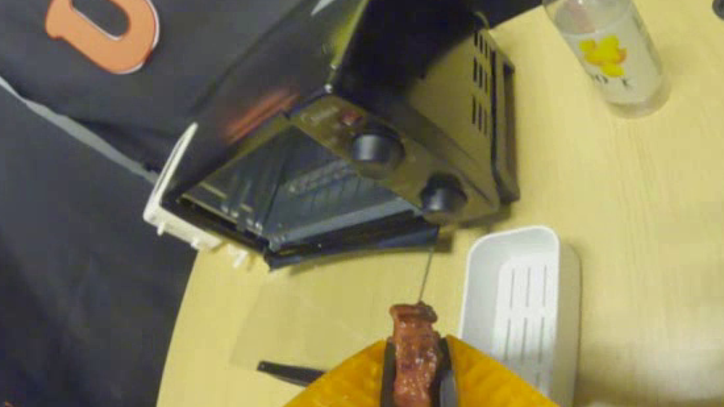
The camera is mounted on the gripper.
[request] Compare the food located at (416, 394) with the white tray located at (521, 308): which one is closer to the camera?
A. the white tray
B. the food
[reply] B. the food
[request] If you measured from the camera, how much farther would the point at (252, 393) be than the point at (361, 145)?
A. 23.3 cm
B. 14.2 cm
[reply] A. 23.3 cm
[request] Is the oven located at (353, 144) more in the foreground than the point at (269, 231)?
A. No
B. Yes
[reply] B. Yes
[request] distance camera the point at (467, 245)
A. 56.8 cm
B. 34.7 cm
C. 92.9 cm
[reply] B. 34.7 cm
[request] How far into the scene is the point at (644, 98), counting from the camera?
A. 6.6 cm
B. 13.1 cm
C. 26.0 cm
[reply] C. 26.0 cm
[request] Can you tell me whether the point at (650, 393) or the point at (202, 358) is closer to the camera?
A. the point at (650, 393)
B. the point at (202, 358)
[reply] A. the point at (650, 393)
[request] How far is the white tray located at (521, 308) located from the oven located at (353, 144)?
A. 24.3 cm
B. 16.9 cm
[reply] B. 16.9 cm
